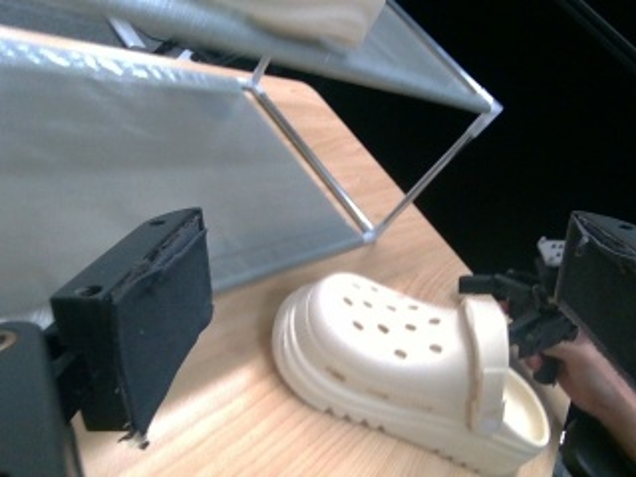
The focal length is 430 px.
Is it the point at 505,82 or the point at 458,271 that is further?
the point at 505,82

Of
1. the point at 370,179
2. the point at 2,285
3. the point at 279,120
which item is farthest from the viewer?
the point at 370,179

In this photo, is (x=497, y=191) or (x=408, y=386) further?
(x=497, y=191)

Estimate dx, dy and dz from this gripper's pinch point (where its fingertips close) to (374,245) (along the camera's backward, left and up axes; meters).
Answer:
(-0.384, -0.046, -0.006)

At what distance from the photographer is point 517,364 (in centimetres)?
49.1

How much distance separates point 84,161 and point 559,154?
108.9 cm

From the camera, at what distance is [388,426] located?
32.0 cm

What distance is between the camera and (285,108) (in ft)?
1.908

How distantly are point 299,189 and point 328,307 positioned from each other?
8.16 inches

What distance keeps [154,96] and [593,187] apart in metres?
1.039

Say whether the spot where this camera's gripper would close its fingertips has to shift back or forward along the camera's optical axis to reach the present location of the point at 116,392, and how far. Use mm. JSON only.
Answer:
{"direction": "back", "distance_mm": 39}

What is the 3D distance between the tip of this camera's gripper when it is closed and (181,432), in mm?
201

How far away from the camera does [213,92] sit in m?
0.504

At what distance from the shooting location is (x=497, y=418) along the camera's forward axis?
29.8 centimetres

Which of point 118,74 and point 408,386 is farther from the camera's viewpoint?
point 118,74

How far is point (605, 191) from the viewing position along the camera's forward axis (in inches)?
39.86

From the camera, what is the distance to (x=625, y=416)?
0.406 m

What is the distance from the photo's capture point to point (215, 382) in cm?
28.1

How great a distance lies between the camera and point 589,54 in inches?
38.64

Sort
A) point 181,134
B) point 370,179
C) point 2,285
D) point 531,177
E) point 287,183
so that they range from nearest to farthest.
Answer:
1. point 2,285
2. point 181,134
3. point 287,183
4. point 370,179
5. point 531,177

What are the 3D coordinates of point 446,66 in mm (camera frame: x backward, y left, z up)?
(-364, -111, 149)

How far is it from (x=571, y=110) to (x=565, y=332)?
2.767 ft

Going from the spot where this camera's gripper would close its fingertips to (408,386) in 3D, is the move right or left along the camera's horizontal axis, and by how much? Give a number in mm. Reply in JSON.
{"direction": "right", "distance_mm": 43}

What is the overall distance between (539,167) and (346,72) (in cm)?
107.4

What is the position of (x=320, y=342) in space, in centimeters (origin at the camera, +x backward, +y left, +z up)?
(-29.0, -0.3, -7.0)

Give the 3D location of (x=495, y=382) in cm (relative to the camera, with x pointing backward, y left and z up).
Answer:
(-28.5, -12.2, -9.9)
